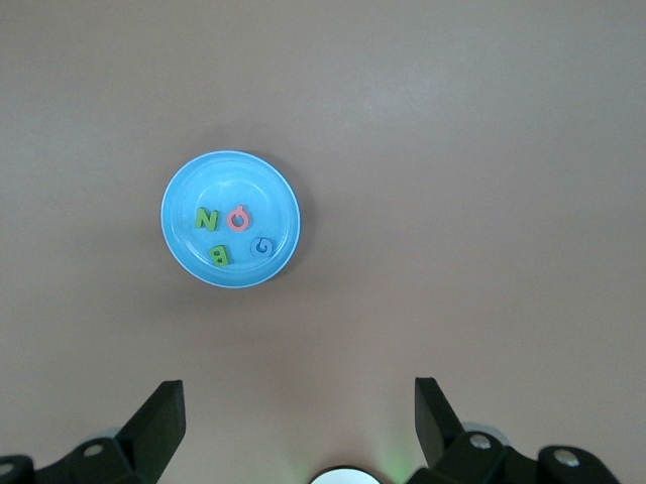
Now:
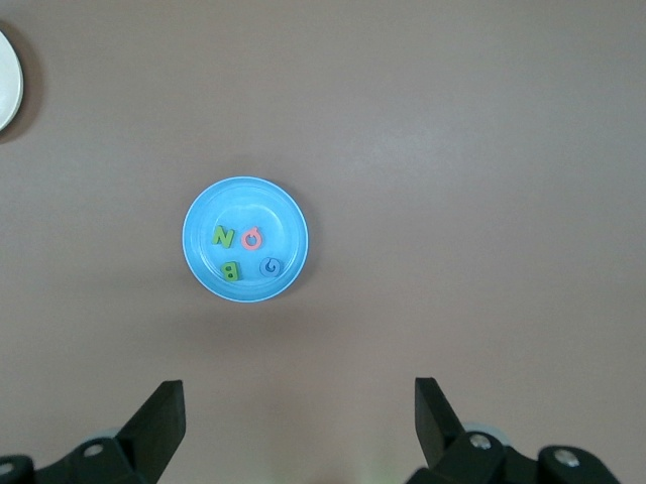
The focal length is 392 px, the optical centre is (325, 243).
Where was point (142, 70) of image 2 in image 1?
[87, 34]
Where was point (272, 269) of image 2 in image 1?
[263, 250]
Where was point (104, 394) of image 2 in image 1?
[106, 390]
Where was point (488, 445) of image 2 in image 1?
on the gripper
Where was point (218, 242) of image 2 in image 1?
[202, 226]
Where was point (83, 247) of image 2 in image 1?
[57, 243]
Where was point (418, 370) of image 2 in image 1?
[428, 339]
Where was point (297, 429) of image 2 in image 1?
[307, 407]
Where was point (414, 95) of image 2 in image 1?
[406, 36]
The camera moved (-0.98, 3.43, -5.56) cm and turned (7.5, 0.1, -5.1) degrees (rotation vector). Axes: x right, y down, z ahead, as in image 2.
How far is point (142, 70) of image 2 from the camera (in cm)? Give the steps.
Same point in image 1: (87, 34)
Lens distortion: small
Without the rotation = (87, 34) rotated by (-7.5, -0.1, 5.1) degrees = (117, 77)
Disparity in x = 117 - 142 = -25 px
Pixels from centre = 117 - 325 = -208 px
Depth = (focal length * move right - pixels from centre * move ahead) / disparity = (392 * (-0.98) - (-208) * (-5.56)) / (-25) = (-384.16 - 1156.48) / (-25) = -1540.64 / (-25) = 61.6 cm
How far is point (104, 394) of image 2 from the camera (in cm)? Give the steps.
Same point in image 1: (106, 390)
Lens distortion: small
Without the rotation = (106, 390) rotated by (-7.5, -0.1, 5.1) degrees = (77, 430)
Disparity in y = 430 - 394 = 36 px
Pixels from centre = 430 - 243 = 187 px
Depth = (focal length * move down - pixels from centre * move ahead) / disparity = (392 * 3.43 - 187 * (-5.56)) / 36 = (1344.56 - (-1039.72)) / 36 = 2384.28 / 36 = 66.2 cm
